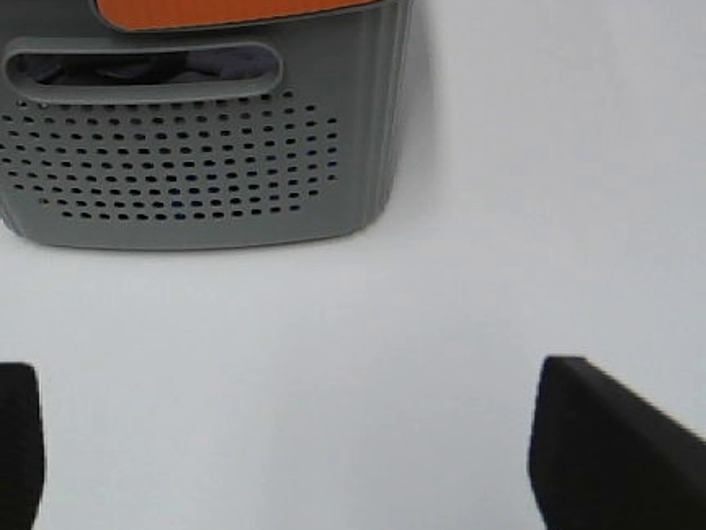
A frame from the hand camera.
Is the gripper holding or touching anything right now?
No, the gripper is open and isn't holding or touching anything.
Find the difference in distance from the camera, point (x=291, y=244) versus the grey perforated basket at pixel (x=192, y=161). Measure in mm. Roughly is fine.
73 mm
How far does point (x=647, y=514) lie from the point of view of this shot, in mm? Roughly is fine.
95 mm
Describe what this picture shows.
A grey plastic basket with rows of small holes and a slot handle stands on a white surface, with part of an orange object at the top edge and two dark gripper fingers at the bottom corners.
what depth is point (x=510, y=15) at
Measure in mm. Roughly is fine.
598 mm
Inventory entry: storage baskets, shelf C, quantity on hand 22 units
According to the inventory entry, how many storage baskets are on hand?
22 units
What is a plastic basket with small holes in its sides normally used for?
Storing or carrying things, such as laundry
